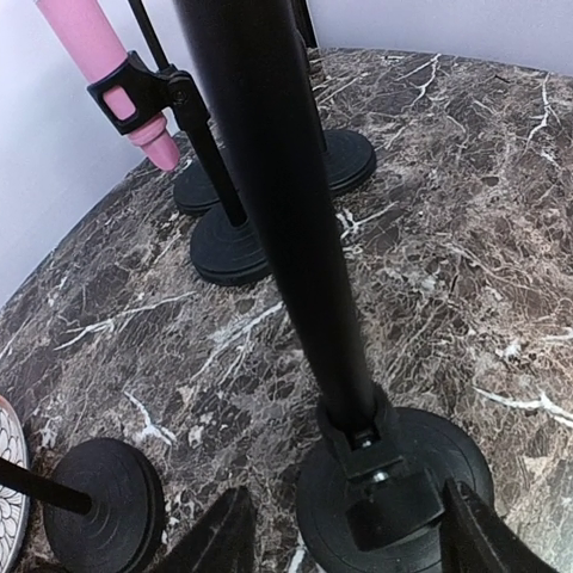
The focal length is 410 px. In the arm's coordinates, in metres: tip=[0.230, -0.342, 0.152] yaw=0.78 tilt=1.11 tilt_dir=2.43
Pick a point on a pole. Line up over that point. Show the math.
Pole: at (242, 41)
Going straight down, the gripper lands at: (390, 538)
Gap right in the picture ≈ 0.008 m, after correcting for the viewing angle (in raw pixels, the point is left of the landing spot)
Gap up in the picture ≈ 0.022 m
Picture right, in the arm's axes = (cos(yaw), sin(yaw)) = (cos(0.78), sin(0.78)) = (0.711, 0.703)
Picture up, in the arm's axes = (-sin(yaw), cos(yaw)) = (-0.703, 0.711)
Move = gap right × picture right + gap up × picture up = 0.008 × (0.711, 0.703) + 0.022 × (-0.703, 0.711) = (-0.010, 0.021) m
Goal = tip + move = (0.230, -0.342) + (-0.010, 0.021) = (0.220, -0.321) m
Length of the move = √((-0.010)² + 0.021²) = 0.023 m
Lined up before moving (within 0.02 m)? 0.023 ≥ 0.02, so no
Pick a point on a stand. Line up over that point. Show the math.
Stand: at (102, 530)
Going straight down, the gripper lands at: (390, 538)
Gap right in the picture ≈ -0.189 m
Gap up in the picture ≈ -0.008 m
Picture right, in the arm's axes = (cos(yaw), sin(yaw)) = (cos(0.78), sin(0.78)) = (0.711, 0.703)
Picture up, in the arm's axes = (-sin(yaw), cos(yaw)) = (-0.703, 0.711)
Move = gap right × picture right + gap up × picture up = -0.189 × (0.711, 0.703) + (-0.008) × (-0.703, 0.711) = (-0.129, -0.139) m
Goal = tip + move = (0.230, -0.342) + (-0.129, -0.139) = (0.101, -0.481) m
Length of the move = √((-0.129)² + (-0.139)²) = 0.190 m
Lined up before moving (within 0.02 m)? 0.190 ≥ 0.02, so no
